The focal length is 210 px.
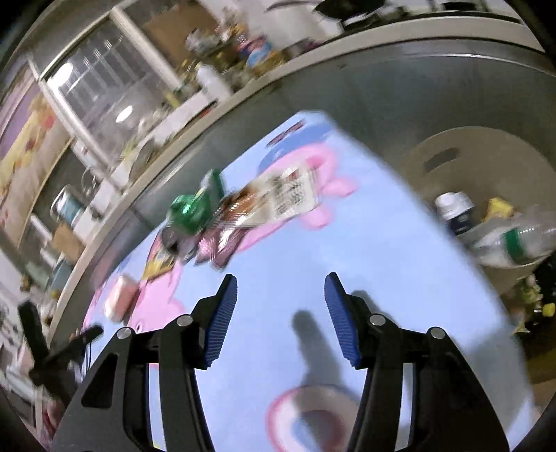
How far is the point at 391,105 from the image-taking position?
44.3 centimetres

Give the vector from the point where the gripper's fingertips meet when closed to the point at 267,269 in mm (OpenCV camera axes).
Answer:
(-12, 2, 61)

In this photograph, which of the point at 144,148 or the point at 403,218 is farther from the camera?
the point at 144,148

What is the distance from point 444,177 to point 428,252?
0.201m

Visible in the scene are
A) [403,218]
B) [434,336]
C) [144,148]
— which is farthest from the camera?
[144,148]

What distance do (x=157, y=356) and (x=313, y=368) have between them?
0.095 m

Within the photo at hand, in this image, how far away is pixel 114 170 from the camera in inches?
38.52

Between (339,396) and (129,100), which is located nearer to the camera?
(339,396)

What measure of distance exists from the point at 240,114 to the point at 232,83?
0.352 m

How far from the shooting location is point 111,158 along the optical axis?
1.032 metres

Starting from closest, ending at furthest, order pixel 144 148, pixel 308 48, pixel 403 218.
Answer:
1. pixel 403 218
2. pixel 308 48
3. pixel 144 148

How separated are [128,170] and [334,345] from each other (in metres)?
1.347

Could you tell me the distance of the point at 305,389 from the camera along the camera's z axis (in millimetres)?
107

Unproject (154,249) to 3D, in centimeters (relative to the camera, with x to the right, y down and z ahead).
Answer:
(-27.0, 5.0, 40.4)

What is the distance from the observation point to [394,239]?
134mm

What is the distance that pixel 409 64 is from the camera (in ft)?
0.987

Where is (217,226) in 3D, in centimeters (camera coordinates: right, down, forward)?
(-7.5, 0.0, 25.2)

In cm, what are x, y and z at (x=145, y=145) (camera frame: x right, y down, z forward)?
(-76.0, -46.0, 97.5)

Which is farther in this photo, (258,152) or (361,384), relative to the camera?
(258,152)

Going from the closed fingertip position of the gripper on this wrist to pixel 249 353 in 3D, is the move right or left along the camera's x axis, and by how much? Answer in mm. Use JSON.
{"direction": "left", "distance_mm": 25}

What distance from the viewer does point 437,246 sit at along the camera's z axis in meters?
0.109

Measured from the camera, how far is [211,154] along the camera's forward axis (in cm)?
76.7

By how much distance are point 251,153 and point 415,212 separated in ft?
1.110

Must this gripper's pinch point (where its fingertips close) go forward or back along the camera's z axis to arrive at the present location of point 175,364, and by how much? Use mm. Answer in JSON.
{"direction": "back", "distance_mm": 77}

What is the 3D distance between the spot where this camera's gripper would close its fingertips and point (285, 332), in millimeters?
42

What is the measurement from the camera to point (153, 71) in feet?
3.342

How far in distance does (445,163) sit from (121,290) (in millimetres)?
559
